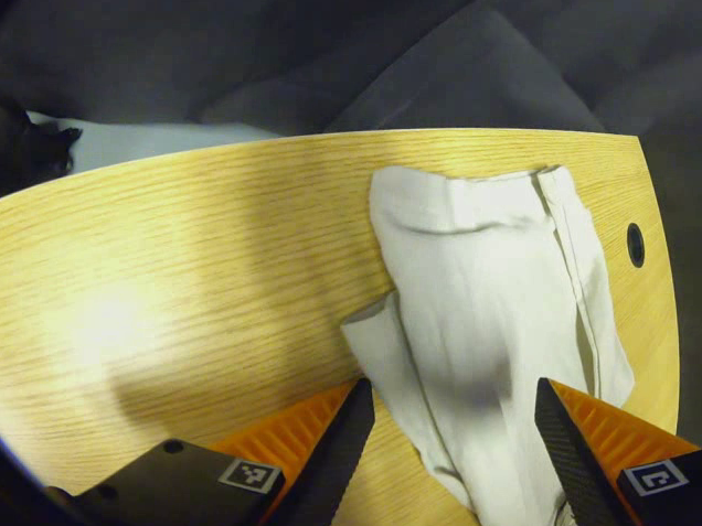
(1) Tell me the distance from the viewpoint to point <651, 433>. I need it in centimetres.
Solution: 6.9 cm
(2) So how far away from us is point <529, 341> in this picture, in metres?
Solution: 0.203 m
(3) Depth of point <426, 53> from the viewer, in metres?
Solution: 0.406 m
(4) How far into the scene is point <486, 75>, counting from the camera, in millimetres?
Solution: 398 mm
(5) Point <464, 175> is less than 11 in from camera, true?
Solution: Yep
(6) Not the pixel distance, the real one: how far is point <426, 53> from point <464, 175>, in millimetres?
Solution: 327 mm
